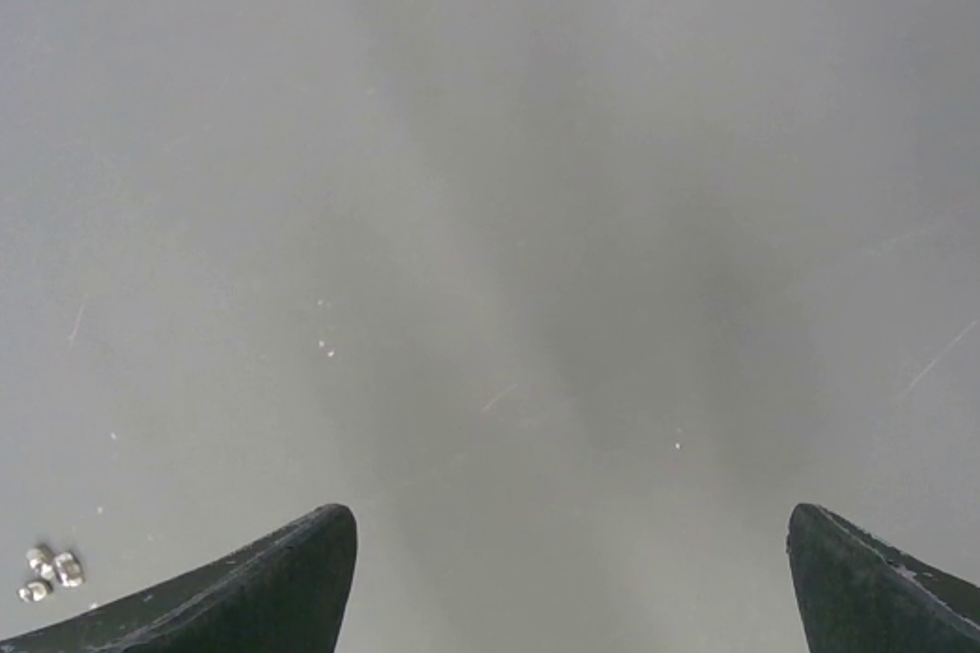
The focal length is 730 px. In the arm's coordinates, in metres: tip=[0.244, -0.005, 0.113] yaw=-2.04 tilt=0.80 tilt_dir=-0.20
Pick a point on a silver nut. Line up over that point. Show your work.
Silver nut: at (38, 590)
Going straight down, the gripper lands at: (653, 447)
Error right in the image ≈ -0.277 m
Error up in the image ≈ -0.078 m
Image right, in the arm's axes = (cos(yaw), sin(yaw)) = (cos(-2.04), sin(-2.04)) = (-0.452, -0.892)
Image up, in the arm's axes = (-sin(yaw), cos(yaw)) = (0.892, -0.452)
Move = error right · image right + error up · image up = -0.277 · (-0.452, -0.892) + (-0.078) · (0.892, -0.452) = (0.056, 0.282) m
Goal = tip + move = (0.244, -0.005) + (0.056, 0.282) = (0.300, 0.277) m
Distance to move = √(0.056² + 0.282²) = 0.288 m
Lined up before moving (within 0.02 m)? 0.288 ≥ 0.02, so no
